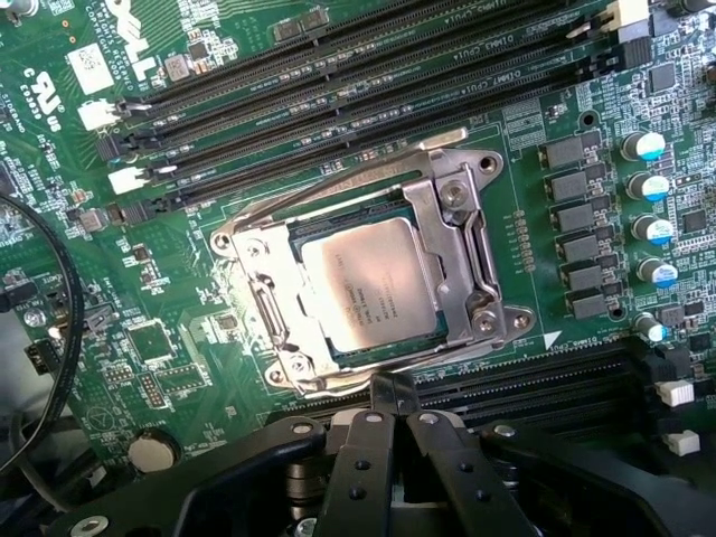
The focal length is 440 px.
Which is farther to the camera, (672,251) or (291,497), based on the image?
(672,251)

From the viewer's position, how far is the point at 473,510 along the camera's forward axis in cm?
7.1

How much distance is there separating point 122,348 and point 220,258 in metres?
0.060

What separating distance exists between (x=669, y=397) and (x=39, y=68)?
0.761ft

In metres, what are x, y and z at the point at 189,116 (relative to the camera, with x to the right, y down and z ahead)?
(-0.055, -0.051, 0.142)

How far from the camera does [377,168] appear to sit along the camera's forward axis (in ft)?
0.465

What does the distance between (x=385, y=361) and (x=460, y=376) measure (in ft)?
0.097

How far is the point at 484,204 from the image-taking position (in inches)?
5.65

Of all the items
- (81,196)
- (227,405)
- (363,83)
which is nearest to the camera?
(363,83)

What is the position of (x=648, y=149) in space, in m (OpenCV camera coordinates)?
(0.084, -0.036, 0.126)

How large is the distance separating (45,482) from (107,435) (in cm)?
2.7

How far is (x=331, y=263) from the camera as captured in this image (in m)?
0.148

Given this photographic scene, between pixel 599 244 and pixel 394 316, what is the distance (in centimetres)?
7.1

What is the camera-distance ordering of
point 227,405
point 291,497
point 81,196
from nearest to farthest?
1. point 291,497
2. point 81,196
3. point 227,405

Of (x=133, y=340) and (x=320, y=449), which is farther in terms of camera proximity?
(x=133, y=340)

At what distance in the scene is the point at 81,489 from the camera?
181 mm

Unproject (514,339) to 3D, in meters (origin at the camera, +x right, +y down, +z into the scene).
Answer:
(0.056, 0.024, 0.158)

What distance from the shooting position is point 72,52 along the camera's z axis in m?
0.142

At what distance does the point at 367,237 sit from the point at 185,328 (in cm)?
8.2

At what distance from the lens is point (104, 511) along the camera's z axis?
76 mm

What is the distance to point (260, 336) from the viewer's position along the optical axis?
0.168 meters

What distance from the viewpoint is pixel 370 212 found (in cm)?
14.4

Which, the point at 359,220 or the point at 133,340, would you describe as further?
the point at 133,340
